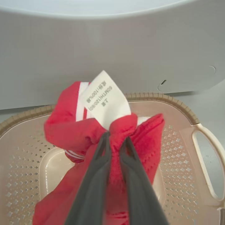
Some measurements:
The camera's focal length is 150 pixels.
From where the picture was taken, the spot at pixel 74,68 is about 22.4 cm away.
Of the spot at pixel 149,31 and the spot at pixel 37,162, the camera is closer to the spot at pixel 149,31.
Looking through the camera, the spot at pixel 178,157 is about 21.1 cm away.
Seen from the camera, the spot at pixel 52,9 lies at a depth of 13.7 cm.
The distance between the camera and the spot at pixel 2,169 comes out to 19.8 cm.
